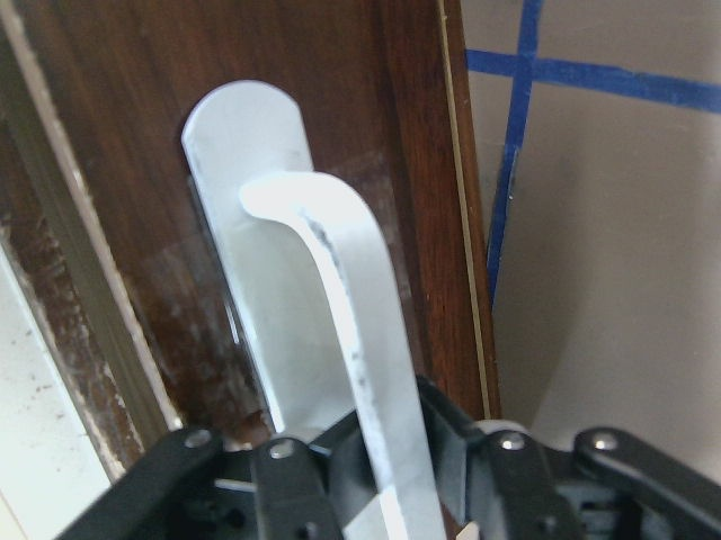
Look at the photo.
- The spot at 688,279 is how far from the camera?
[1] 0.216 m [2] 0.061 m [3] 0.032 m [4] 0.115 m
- 1
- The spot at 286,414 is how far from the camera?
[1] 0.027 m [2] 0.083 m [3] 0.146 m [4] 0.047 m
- 3
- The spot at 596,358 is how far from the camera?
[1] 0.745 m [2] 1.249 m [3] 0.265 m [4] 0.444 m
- 3
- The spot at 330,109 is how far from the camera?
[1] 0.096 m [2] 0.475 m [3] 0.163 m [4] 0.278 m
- 3
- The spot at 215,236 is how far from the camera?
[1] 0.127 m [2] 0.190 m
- 1
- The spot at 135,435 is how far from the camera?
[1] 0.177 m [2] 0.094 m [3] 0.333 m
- 1
